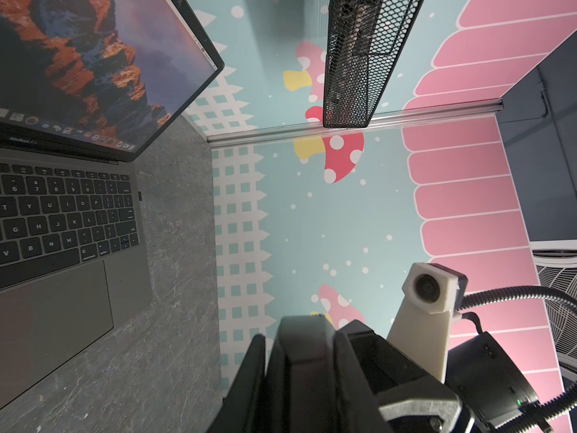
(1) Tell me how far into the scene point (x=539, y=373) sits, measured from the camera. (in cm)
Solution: 64.6 cm
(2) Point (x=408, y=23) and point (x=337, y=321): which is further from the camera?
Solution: point (x=337, y=321)
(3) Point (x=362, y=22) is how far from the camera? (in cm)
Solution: 25.3 cm
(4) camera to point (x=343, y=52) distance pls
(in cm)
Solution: 29.5 cm
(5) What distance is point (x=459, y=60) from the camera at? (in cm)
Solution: 57.7 cm
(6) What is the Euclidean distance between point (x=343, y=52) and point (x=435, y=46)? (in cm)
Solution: 39.1 cm
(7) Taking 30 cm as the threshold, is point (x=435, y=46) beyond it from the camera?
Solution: yes
